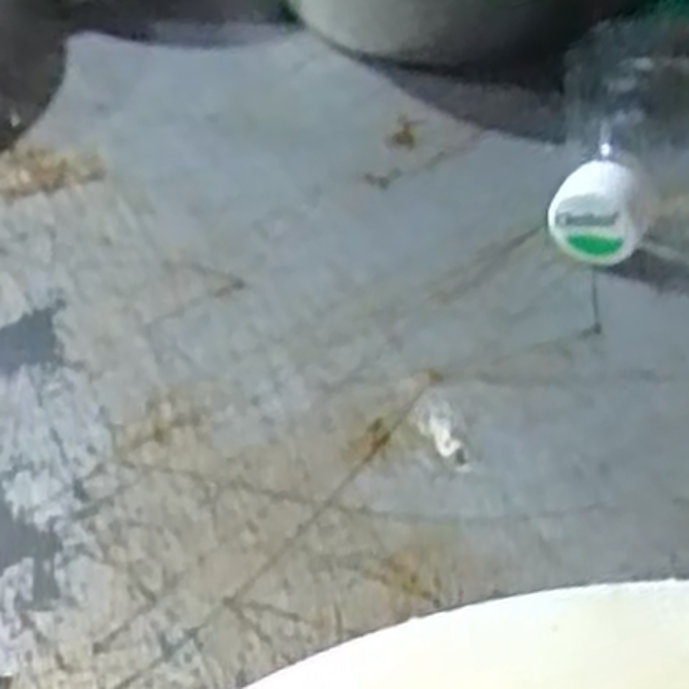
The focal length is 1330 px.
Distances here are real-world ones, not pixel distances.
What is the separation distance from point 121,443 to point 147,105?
0.195m

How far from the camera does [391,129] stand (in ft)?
1.802

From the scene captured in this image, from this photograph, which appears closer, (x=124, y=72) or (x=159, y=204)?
(x=159, y=204)

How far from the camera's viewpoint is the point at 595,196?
46.1cm

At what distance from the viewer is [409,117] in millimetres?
559

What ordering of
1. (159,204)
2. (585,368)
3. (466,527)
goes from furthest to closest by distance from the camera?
(159,204)
(585,368)
(466,527)

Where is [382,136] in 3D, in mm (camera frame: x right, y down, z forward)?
(15, -85, 546)

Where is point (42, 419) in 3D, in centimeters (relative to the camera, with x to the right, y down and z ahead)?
(-9.7, 2.4, 42.4)

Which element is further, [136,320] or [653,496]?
[136,320]

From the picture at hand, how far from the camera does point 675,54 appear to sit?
52.8cm

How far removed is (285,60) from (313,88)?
25mm

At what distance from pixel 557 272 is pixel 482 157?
83 millimetres

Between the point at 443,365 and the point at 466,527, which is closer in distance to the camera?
the point at 466,527

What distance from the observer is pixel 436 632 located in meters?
0.317

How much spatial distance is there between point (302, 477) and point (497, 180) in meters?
0.171

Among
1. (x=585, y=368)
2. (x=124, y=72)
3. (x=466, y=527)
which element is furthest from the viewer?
(x=124, y=72)

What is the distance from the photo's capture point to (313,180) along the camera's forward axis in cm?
52.2

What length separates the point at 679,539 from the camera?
0.389 m

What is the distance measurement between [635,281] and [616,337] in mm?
30

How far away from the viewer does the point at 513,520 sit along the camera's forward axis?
0.401 metres

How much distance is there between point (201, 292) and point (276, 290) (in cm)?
2.7

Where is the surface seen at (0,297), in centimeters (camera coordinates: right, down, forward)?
(-12.4, -1.7, 47.1)

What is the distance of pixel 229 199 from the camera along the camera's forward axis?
514mm
